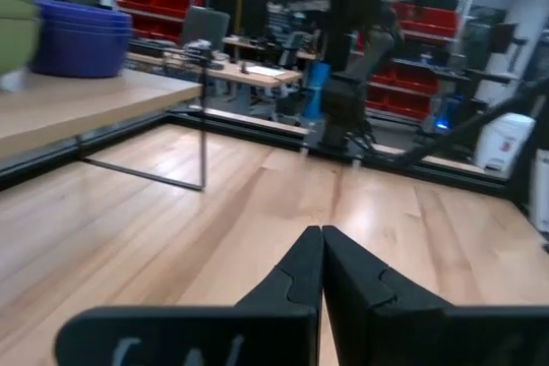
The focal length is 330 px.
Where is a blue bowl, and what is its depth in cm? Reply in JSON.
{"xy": [77, 54], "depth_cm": 32.8}
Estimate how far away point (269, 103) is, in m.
2.52
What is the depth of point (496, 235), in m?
0.50
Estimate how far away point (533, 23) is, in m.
3.19
